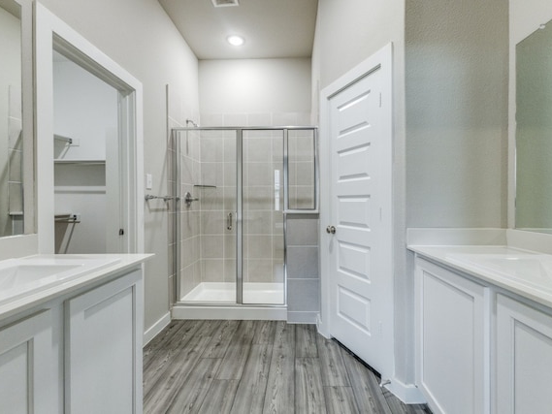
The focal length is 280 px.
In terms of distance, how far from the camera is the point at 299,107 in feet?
11.6

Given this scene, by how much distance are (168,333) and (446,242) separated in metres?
2.29

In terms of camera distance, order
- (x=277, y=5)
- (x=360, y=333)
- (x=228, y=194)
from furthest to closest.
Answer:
(x=228, y=194) → (x=277, y=5) → (x=360, y=333)

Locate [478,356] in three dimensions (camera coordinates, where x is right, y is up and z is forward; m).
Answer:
(0.75, -0.55, 1.01)

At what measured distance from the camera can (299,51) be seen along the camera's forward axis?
134 inches

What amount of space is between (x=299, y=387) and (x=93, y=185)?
2.59 m

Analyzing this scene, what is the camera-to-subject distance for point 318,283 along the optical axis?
259 centimetres

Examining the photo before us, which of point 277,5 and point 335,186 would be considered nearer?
point 335,186

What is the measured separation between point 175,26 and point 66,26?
1667 mm

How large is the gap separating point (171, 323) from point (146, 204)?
1185 mm

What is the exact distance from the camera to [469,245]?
5.11 feet

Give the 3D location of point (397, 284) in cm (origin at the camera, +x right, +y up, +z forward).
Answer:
(71, -45, 162)

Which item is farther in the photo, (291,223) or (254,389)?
(291,223)

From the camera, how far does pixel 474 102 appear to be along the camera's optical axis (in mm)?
1561

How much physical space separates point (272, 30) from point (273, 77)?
630mm

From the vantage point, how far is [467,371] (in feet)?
3.56

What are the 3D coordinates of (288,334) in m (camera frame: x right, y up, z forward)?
(0.11, -1.10, 2.41)

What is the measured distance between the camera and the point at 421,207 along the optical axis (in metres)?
1.57

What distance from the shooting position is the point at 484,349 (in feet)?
3.22

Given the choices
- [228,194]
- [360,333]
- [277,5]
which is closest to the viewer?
[360,333]

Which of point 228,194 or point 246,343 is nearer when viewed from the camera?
point 246,343

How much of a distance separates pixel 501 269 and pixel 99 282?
144cm

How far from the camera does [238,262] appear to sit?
300 cm
